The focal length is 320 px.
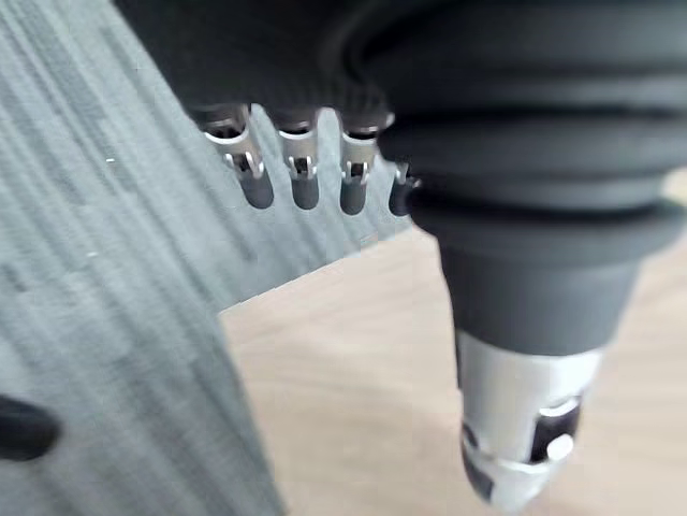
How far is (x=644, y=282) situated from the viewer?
6.20 inches

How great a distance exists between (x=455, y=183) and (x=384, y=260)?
0.736ft

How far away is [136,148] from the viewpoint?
59.2 cm

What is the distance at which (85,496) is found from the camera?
17.04 inches

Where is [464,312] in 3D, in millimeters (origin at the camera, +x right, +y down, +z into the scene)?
(19, 8, 55)

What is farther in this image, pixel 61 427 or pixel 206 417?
pixel 206 417

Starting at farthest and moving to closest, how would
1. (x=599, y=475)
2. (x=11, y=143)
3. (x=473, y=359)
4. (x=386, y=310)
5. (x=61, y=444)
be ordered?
(x=11, y=143)
(x=61, y=444)
(x=386, y=310)
(x=599, y=475)
(x=473, y=359)

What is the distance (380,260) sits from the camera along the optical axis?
10.90 inches

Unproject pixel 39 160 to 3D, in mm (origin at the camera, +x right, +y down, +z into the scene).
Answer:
(-479, -162, 494)

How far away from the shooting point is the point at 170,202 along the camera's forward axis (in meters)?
0.605

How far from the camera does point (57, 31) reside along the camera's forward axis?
1.809 ft

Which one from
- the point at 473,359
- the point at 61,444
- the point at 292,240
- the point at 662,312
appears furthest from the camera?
the point at 292,240

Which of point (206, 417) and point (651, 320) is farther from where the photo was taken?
point (206, 417)

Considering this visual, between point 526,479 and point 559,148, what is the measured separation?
0.230 feet

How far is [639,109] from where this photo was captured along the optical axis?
0.035 metres

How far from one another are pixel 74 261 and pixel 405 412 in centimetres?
52.6

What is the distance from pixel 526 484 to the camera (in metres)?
0.072

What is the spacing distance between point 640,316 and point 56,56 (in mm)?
841

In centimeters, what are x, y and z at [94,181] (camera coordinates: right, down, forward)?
(-42.4, -14.1, 53.7)

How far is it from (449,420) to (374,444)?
0.402 ft

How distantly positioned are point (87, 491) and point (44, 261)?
0.326 metres

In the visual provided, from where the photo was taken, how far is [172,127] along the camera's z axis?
64.5 centimetres

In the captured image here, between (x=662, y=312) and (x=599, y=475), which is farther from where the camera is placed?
(x=599, y=475)
